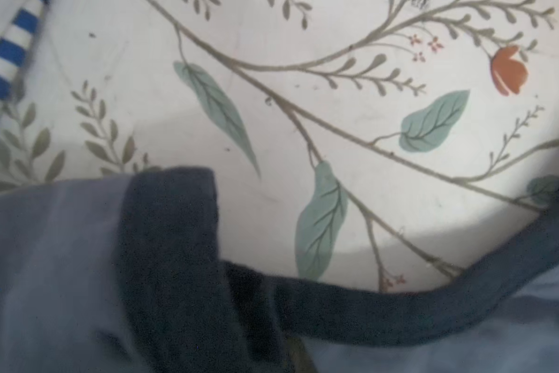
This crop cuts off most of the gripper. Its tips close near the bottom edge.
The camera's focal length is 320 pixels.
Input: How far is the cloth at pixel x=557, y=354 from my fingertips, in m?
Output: 0.102 metres
